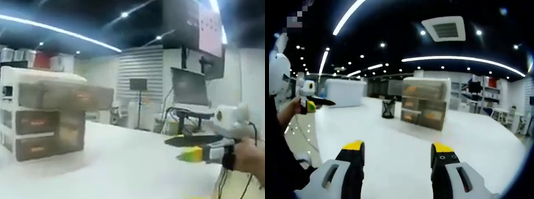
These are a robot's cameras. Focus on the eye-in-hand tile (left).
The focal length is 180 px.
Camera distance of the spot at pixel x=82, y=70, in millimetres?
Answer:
6460 mm
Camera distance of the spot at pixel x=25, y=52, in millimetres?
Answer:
4644 mm
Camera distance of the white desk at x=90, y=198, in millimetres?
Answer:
283 mm
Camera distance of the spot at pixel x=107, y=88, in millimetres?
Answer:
480 mm
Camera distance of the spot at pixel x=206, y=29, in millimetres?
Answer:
1115 mm
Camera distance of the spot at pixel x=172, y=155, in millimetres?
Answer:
602 mm
